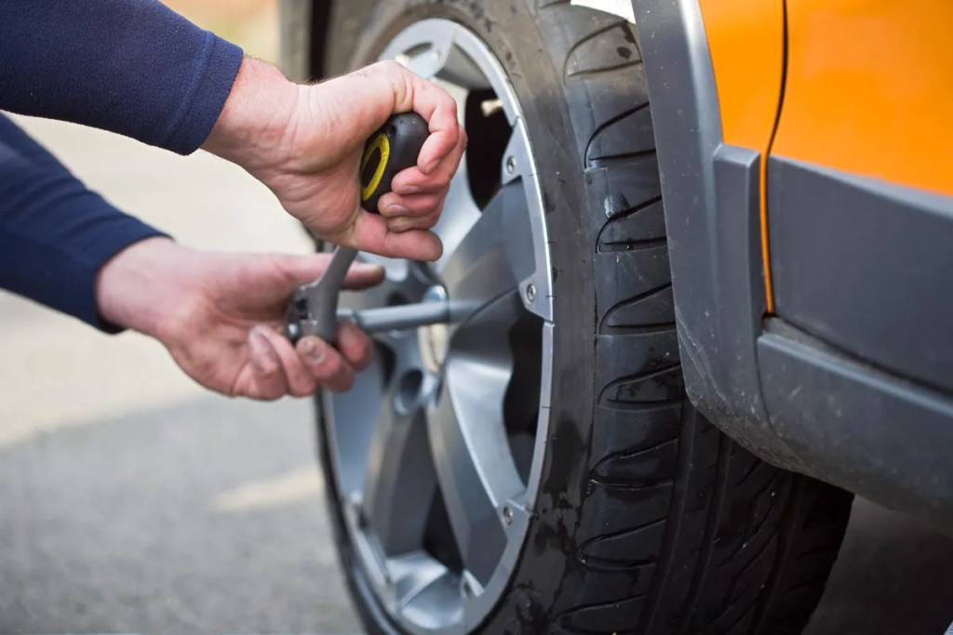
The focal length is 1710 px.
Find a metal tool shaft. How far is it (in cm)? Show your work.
Pixel: (397, 316)
Edge pixels: (339, 319), (449, 313)
Size in pixels = sqrt((449 - 339)^2 + (319 - 313)^2) = 110 px
Real size ≈ 7.3 cm
Depth = focal length * real size / size in pixels = 1710 * 7.3 / 110 = 113.5 cm
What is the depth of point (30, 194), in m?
1.246
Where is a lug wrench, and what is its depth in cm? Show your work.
Pixel: (327, 287)
Edge pixels: (332, 343), (409, 112)
Size in pixels = sqrt((409 - 332)^2 + (343 - 112)^2) = 243 px
Real size ≈ 15.9 cm
Depth = focal length * real size / size in pixels = 1710 * 15.9 / 243 = 111.9 cm
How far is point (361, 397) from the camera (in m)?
1.343
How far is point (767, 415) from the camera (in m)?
0.849
